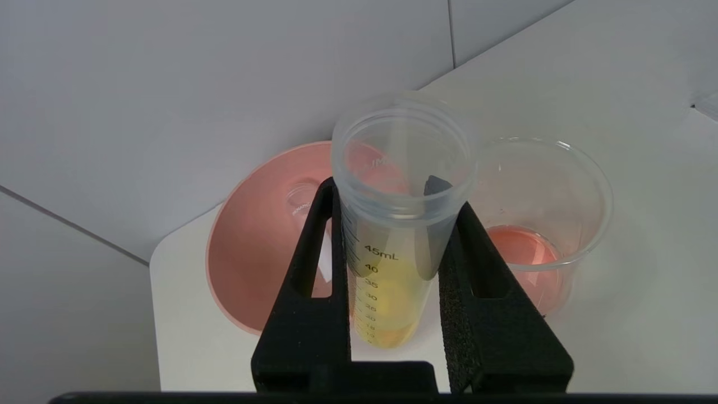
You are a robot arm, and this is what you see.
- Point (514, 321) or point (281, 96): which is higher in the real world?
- Point (514, 321) is higher.
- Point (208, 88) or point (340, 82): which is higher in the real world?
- It's point (208, 88).
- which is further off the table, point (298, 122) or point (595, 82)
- Point (298, 122) is higher.
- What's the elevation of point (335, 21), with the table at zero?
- It's 4 inches up.
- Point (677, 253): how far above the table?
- Its height is 0 inches.
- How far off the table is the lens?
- It's 11 inches up.
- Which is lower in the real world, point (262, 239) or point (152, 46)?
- Point (262, 239) is lower.
